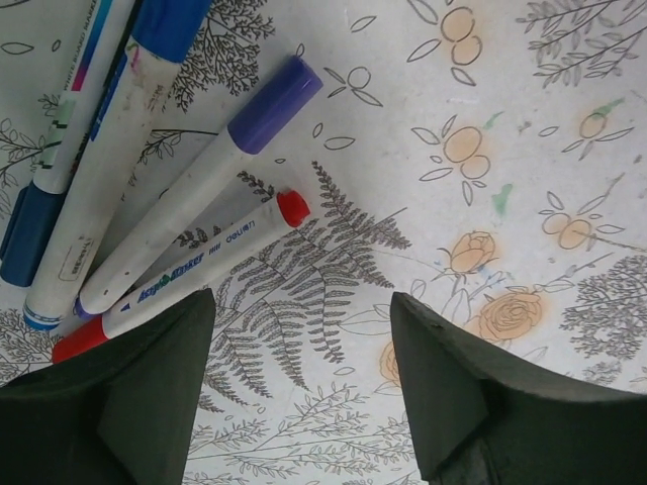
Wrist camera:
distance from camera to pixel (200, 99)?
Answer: Approximately 133 millimeters.
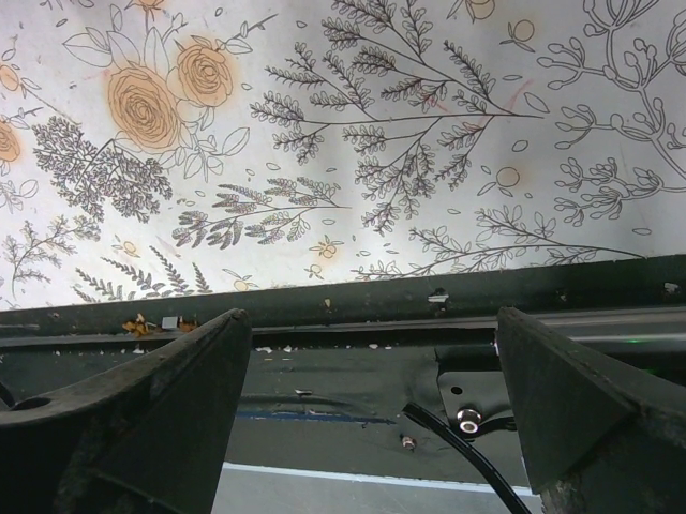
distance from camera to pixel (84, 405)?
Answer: Approximately 75 millimeters.
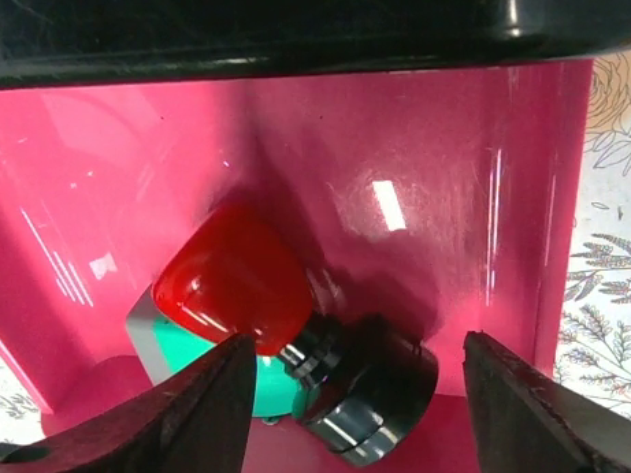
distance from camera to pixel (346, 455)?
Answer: Approximately 161 millimeters.
